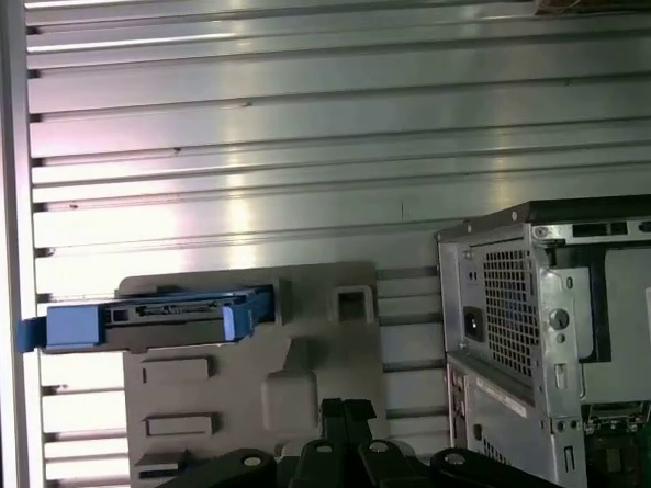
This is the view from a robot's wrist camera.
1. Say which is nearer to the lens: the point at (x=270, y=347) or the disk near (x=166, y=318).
the disk near (x=166, y=318)
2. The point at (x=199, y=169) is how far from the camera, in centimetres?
38.1 centimetres
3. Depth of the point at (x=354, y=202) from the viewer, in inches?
15.0 inches
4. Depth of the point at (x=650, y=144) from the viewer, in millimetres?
390 millimetres
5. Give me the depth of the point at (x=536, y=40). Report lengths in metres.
0.395 metres
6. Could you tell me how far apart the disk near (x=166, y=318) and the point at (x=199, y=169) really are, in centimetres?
19.5 centimetres
